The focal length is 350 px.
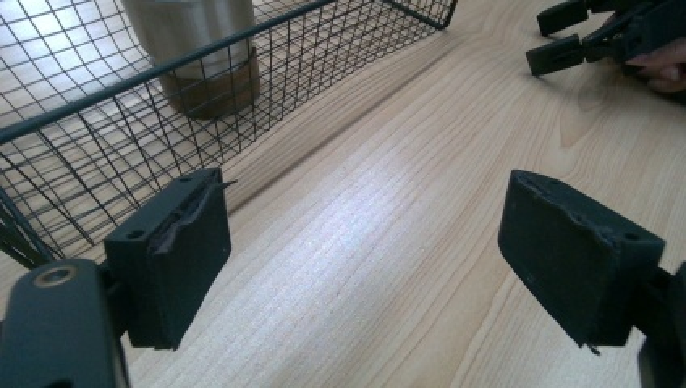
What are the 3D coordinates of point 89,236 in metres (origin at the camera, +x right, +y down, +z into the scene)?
(-0.137, 0.023, 0.189)

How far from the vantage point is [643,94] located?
311mm

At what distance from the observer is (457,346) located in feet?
0.56

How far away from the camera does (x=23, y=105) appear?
23.8 centimetres

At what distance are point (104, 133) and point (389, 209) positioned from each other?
19.1 centimetres

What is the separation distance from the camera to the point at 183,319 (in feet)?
0.25

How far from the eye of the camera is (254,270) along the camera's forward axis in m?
0.18

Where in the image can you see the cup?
[191, 46]

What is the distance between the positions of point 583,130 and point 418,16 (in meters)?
0.19

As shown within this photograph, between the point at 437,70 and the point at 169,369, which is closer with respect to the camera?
the point at 169,369

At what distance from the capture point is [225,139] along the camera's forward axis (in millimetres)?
237

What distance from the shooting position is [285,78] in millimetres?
253

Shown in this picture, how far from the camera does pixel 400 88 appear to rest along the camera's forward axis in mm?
288

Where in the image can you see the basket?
[122,136]

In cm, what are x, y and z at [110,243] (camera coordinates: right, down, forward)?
(-4.3, 0.9, 6.5)

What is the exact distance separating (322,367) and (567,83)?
1.036 feet

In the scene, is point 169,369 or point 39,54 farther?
point 39,54

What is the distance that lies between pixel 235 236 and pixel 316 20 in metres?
0.24

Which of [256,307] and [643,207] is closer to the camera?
[256,307]
